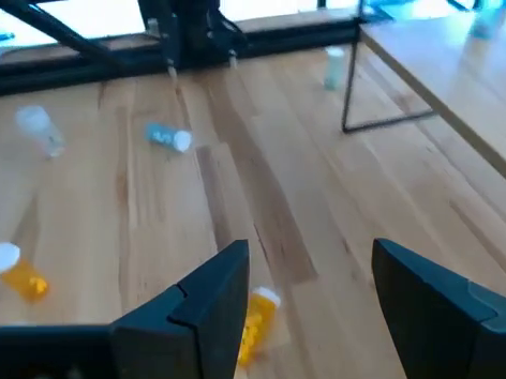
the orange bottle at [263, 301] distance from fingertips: 208 millimeters
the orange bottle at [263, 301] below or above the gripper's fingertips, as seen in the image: below
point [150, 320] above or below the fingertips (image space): below
